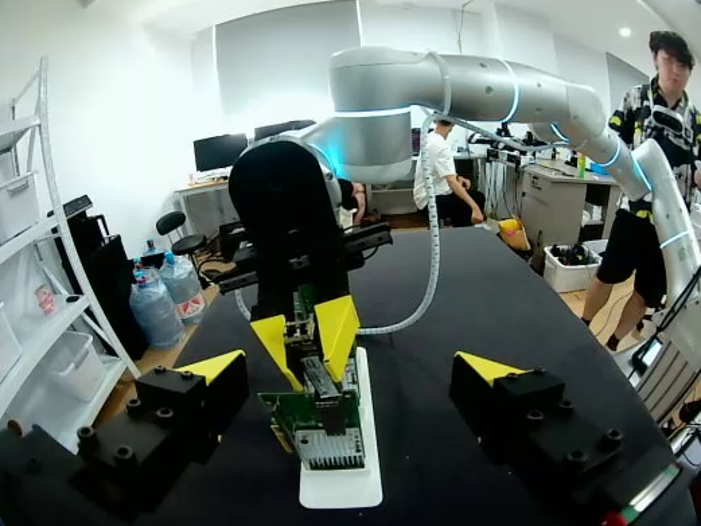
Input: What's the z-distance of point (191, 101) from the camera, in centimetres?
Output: 247.1 cm.
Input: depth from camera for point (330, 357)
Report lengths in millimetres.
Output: The depth is 164 mm.
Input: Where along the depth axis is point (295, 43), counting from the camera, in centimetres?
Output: 227.5 cm or so.
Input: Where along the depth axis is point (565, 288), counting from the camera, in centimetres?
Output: About 152.8 cm.
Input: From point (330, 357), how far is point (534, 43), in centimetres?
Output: Roughly 381.9 cm.
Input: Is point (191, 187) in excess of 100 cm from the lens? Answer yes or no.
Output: yes
